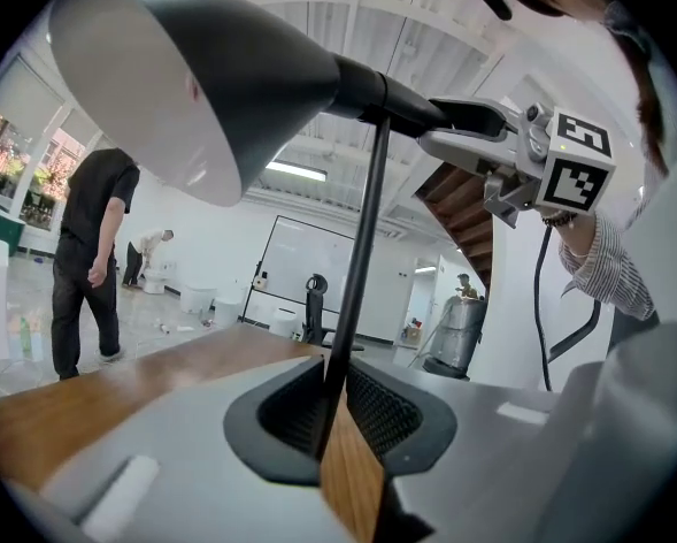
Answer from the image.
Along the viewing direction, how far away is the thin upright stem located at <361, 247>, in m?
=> 0.10
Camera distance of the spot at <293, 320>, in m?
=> 2.80
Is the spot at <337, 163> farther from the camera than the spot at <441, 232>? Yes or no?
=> No
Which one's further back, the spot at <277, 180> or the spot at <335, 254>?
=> spot at <277, 180>
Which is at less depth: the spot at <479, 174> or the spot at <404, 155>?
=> spot at <479, 174>
